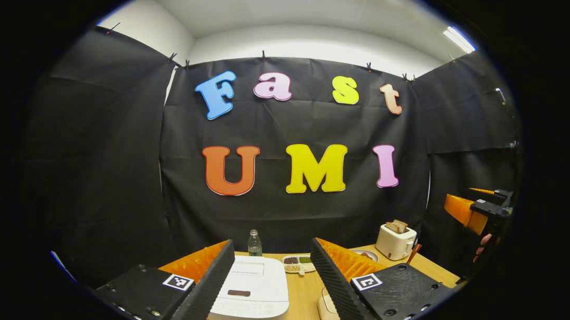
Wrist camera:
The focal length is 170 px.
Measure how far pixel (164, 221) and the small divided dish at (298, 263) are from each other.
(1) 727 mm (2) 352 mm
1
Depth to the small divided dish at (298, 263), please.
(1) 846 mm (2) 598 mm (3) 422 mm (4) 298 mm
2
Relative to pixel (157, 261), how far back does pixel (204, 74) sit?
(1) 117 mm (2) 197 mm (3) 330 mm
3
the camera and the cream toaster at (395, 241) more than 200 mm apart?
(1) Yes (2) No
1
